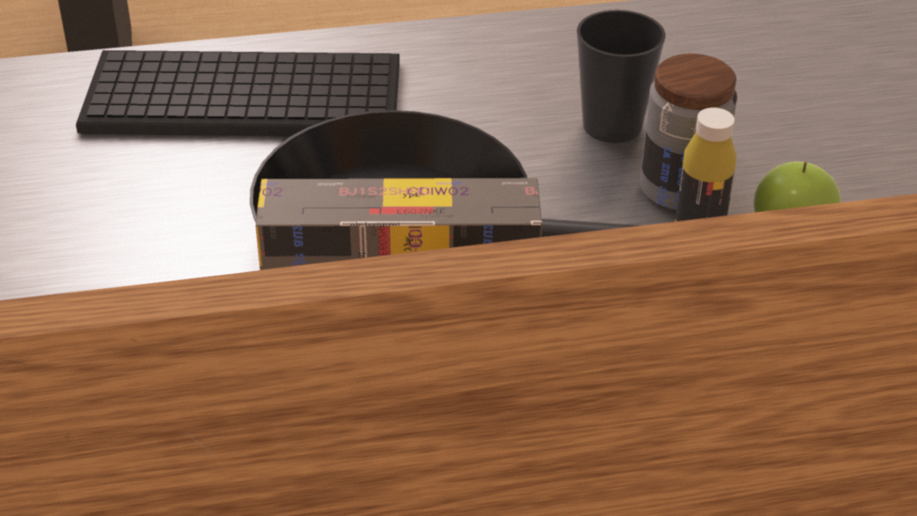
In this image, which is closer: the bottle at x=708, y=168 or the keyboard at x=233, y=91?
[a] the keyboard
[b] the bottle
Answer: [b] the bottle
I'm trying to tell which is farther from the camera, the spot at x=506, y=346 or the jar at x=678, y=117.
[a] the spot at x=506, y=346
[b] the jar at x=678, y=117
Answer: [b] the jar at x=678, y=117
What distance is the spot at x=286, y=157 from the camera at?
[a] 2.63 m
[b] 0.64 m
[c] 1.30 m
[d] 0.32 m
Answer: [c] 1.30 m
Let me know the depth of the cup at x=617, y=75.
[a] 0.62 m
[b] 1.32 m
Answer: [b] 1.32 m
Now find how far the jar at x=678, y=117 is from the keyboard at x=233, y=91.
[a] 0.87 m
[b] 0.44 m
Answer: [b] 0.44 m
